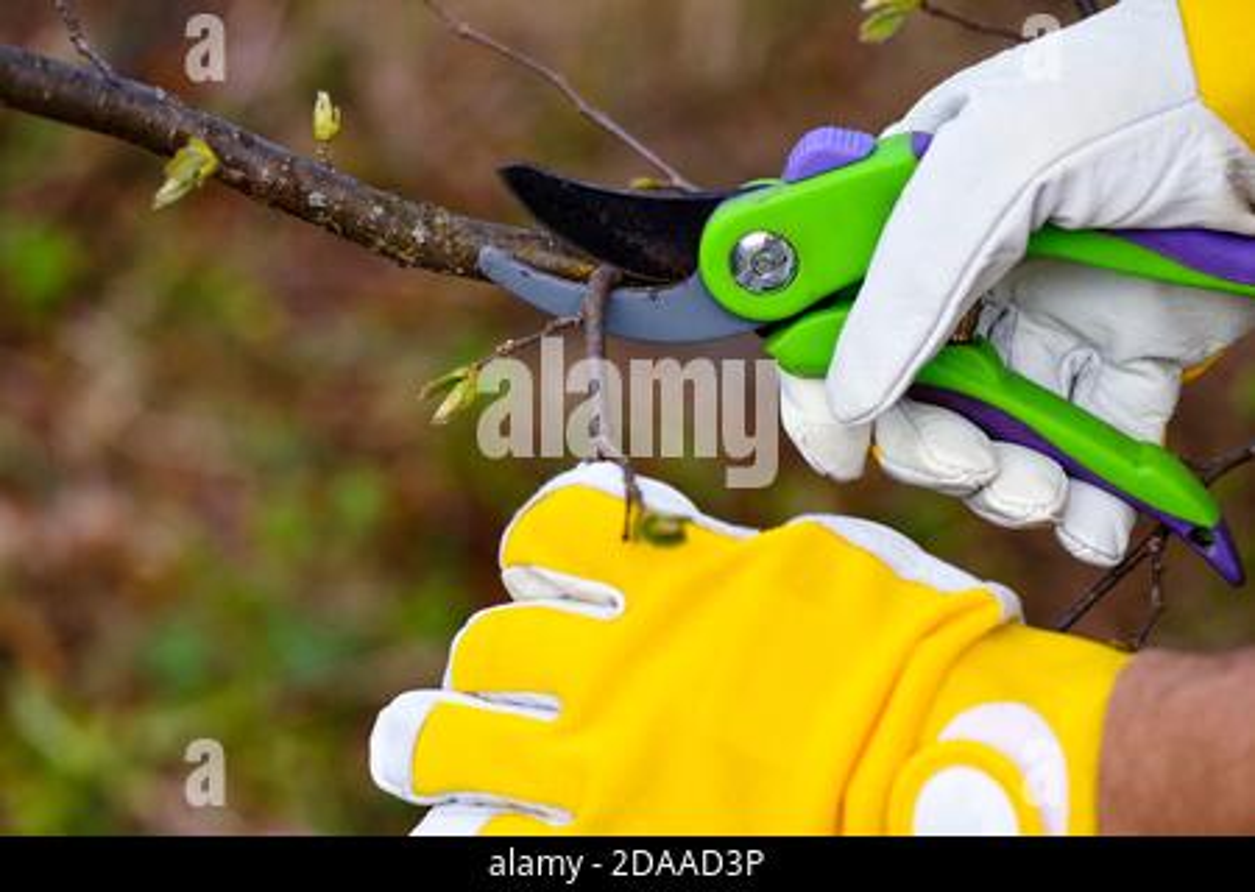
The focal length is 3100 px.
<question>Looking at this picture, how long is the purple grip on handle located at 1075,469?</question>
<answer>10.1 centimetres</answer>
